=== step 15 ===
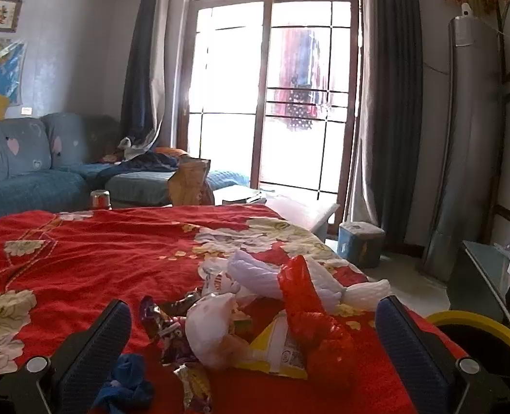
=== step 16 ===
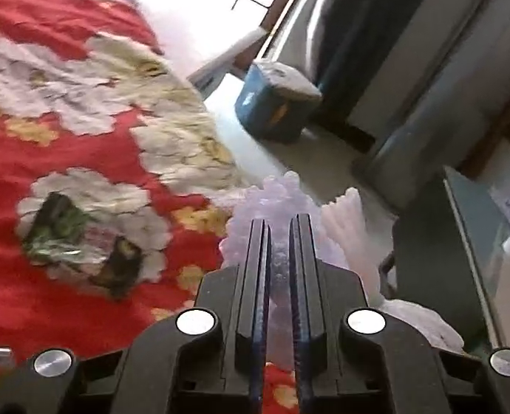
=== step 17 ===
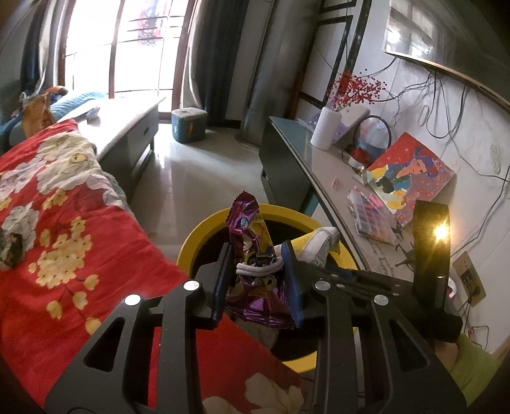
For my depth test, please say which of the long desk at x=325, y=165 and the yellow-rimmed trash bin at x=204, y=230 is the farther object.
long desk
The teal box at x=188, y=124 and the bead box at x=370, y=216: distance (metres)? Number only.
1.43
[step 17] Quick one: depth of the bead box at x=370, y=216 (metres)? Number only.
0.49
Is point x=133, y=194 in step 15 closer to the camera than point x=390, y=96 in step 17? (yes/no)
no
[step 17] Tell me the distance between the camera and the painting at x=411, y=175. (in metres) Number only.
0.55
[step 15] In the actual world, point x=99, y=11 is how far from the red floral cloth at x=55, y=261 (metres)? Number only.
3.57
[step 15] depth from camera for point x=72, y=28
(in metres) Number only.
2.37
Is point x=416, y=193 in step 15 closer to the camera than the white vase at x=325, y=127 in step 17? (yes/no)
no
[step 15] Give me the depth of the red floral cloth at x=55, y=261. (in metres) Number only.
0.42
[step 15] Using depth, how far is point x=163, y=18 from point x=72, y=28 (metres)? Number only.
1.06
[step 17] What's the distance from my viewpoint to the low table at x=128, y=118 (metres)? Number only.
0.78
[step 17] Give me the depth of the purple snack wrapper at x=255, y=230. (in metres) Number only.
0.10
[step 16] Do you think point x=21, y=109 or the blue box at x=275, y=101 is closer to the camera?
point x=21, y=109
